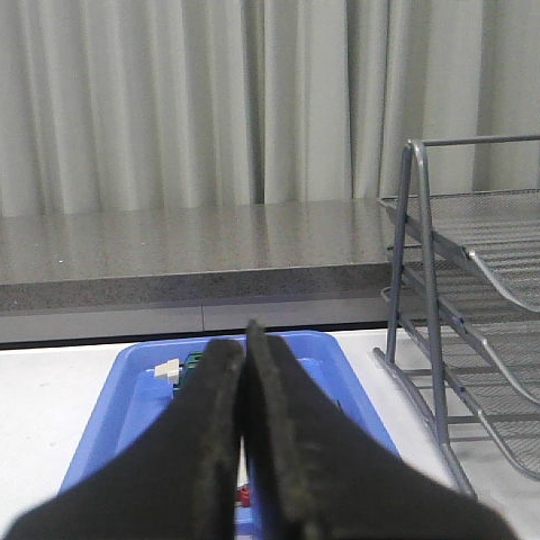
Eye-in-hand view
**Along the tool's pointing axis, how far past the tip is the rack near 511,291? Tell me briefly.**
24.6 centimetres ahead.

**If I wanted my jaws lined up with the rack near 511,291, how far would I slide sideways? Tell me briefly.**
About 18.7 centimetres right.

